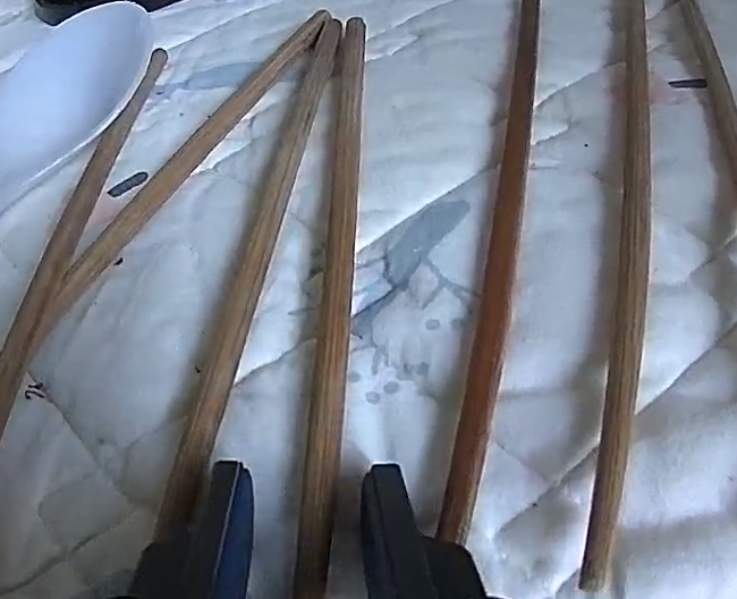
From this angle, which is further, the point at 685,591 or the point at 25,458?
the point at 25,458

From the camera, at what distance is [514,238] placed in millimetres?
162

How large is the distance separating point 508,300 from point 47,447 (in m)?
0.108

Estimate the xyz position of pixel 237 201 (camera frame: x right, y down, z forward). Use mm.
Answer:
(-36, -27, 190)

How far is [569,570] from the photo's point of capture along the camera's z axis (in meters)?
0.113

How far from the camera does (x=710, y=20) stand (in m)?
0.233

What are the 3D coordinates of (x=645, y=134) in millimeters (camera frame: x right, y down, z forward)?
(79, -46, 182)

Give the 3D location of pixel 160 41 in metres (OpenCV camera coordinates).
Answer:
(-0.087, -0.110, 0.272)

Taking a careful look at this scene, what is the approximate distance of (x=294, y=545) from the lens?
12.2 centimetres

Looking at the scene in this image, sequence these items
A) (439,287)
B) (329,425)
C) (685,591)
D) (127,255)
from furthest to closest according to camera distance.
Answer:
(127,255)
(439,287)
(329,425)
(685,591)

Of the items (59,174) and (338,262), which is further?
(59,174)

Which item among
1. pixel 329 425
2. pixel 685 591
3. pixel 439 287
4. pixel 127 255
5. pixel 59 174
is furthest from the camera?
pixel 59 174

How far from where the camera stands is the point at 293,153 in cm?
19.6

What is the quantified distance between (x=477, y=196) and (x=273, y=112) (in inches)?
3.11

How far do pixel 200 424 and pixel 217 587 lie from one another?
0.189 ft

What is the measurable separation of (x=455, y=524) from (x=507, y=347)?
41 millimetres

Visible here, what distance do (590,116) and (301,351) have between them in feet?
0.377

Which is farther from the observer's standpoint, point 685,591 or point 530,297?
point 530,297

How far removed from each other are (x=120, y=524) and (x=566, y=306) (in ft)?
0.343

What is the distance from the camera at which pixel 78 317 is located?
0.549 ft

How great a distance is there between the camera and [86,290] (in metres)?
0.173

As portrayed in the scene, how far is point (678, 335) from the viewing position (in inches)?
5.56

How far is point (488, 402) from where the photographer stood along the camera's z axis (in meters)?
0.134
